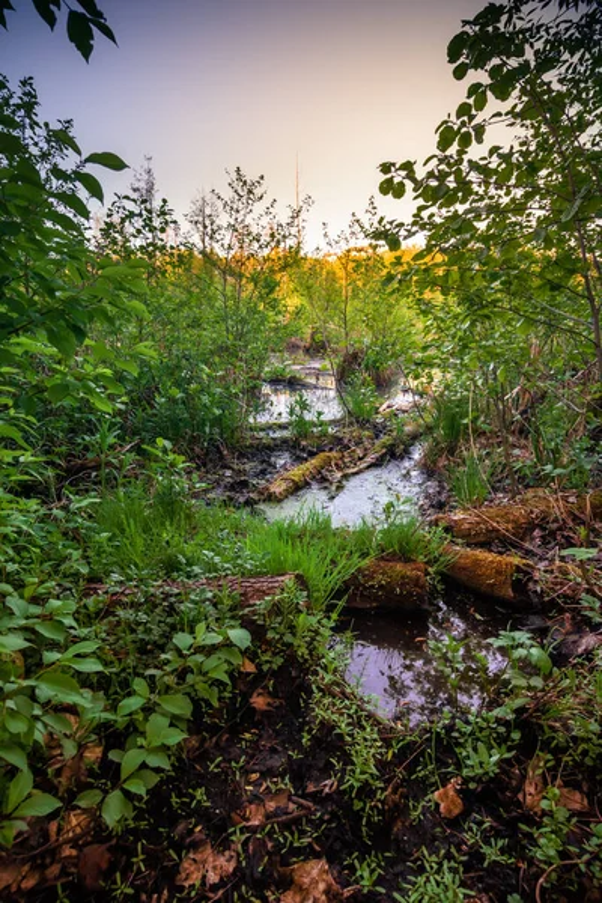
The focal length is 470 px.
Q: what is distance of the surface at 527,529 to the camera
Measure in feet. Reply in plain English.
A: 7.6 feet, roughly.
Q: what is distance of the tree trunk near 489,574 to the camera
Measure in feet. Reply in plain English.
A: 6.7 feet, roughly.
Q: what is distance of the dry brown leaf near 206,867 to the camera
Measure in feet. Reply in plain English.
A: 3.6 feet, roughly.
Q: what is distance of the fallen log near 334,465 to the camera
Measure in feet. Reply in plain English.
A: 12.3 feet, roughly.
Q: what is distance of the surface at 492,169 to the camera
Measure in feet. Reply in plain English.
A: 4.3 feet, roughly.
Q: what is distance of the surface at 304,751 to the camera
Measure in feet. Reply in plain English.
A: 4.5 feet, roughly.
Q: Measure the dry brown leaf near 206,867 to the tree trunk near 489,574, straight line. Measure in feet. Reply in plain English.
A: 4.9 feet or so.
